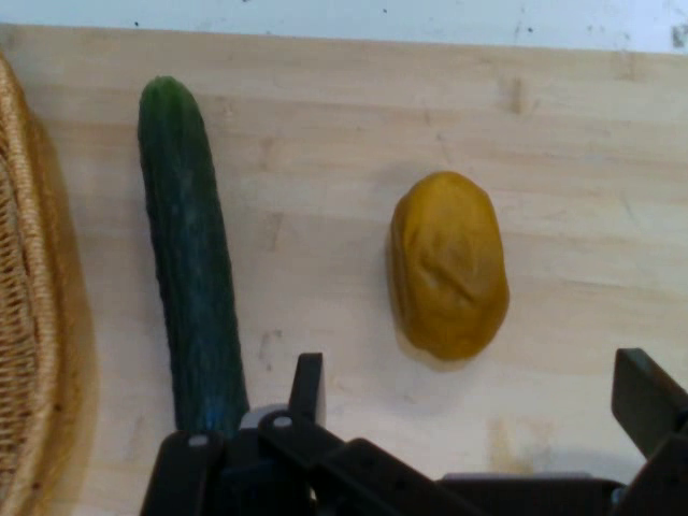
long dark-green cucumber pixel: column 191, row 289
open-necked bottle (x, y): No open-necked bottle in view
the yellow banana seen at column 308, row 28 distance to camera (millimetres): Yellow banana not visible
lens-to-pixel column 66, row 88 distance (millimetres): 444
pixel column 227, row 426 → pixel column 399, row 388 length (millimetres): 93
